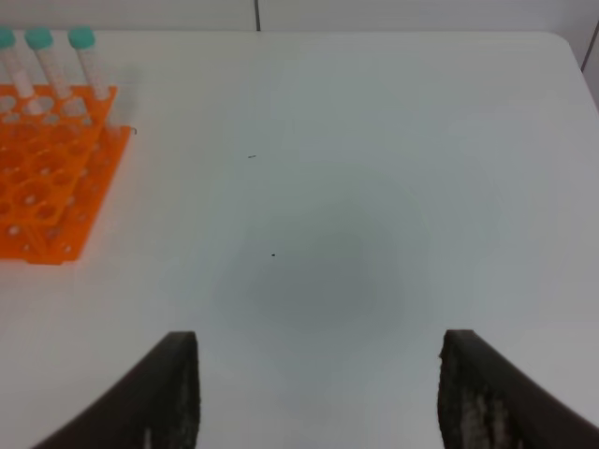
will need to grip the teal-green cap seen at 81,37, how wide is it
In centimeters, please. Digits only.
1.9
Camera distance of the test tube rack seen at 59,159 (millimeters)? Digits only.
460
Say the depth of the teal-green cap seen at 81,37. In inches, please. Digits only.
18.7
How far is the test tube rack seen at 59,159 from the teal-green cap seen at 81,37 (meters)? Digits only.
0.104
